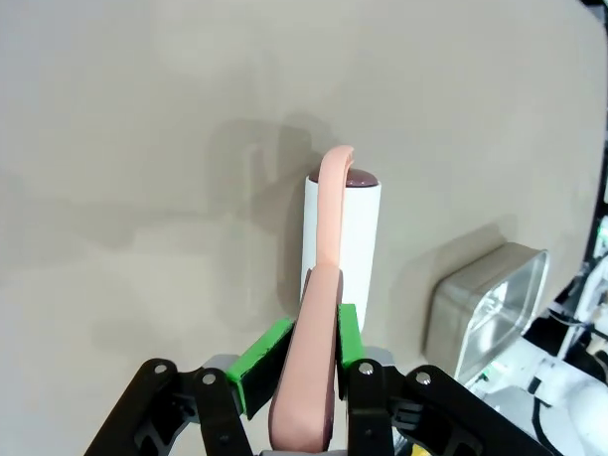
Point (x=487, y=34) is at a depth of 27.6 cm.
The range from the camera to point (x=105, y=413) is 19.4 cm.
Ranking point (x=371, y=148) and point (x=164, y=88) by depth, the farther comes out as point (x=371, y=148).
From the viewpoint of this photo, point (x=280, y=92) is 19.6 cm away.
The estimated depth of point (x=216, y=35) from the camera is 16.6 cm.
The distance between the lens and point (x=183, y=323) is 20.8 cm.
